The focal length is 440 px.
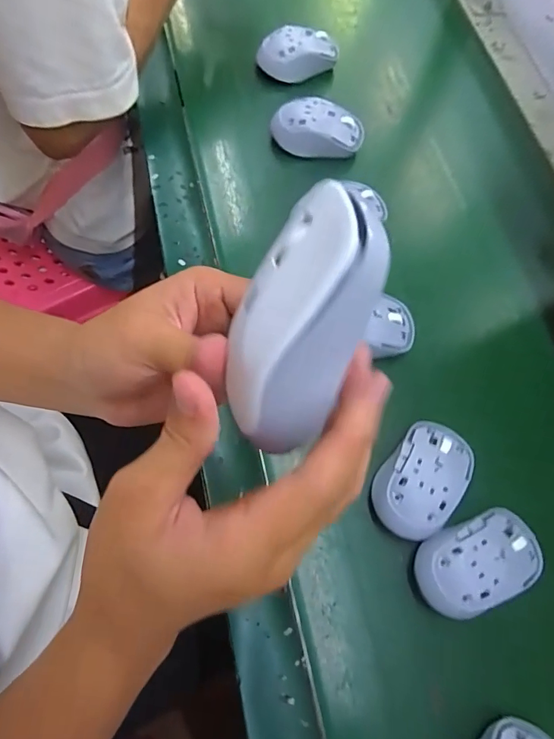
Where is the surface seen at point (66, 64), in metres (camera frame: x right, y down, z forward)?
(-0.186, -0.257, 0.409)

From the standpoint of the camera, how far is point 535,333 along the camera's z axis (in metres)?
0.47

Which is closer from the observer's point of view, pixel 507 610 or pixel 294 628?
pixel 294 628

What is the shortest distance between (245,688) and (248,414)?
24.0cm

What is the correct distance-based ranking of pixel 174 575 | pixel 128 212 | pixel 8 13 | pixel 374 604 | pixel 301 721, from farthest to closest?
pixel 128 212 → pixel 8 13 → pixel 374 604 → pixel 301 721 → pixel 174 575

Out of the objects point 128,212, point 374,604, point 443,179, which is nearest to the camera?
point 374,604

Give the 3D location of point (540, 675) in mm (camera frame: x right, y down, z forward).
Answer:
(195, 231, 318)

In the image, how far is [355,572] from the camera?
1.126 ft

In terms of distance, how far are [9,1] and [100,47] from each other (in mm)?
70

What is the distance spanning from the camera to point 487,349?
47.3cm

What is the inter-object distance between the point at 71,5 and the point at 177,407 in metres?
0.40

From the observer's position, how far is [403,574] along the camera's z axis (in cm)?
35.1

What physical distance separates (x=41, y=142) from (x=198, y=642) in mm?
625

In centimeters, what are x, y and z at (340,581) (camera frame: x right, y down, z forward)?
(5.0, 17.4, 33.7)

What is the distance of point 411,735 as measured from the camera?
287 mm

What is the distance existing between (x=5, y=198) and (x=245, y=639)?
0.67m

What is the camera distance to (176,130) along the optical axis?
53.9 cm

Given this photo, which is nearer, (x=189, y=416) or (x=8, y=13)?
(x=189, y=416)

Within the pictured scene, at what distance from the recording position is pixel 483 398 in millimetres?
454

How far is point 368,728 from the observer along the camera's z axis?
286mm

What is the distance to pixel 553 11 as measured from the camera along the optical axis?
709 millimetres

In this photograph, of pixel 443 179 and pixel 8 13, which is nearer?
pixel 8 13

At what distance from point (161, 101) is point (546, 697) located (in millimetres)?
689
